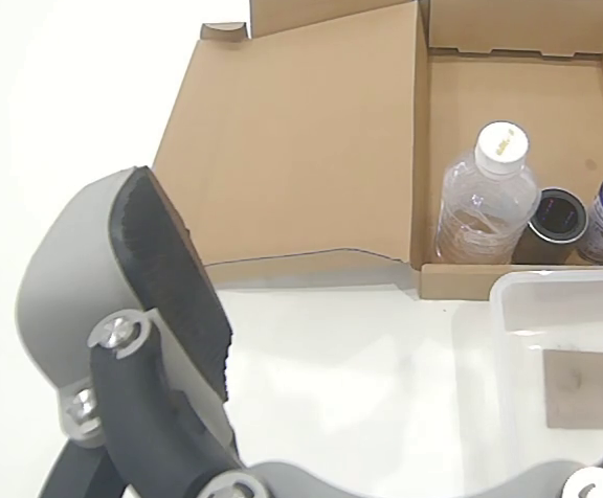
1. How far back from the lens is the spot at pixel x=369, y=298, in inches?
approximately 17.4in
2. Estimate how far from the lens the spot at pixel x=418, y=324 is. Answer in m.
approximately 0.424m
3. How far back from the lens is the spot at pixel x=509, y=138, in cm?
approximately 27.1cm
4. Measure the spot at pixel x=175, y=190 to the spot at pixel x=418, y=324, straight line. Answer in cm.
approximately 26.6cm
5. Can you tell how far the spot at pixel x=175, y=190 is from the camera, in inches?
approximately 20.4in
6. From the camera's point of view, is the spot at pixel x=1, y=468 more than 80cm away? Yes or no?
no
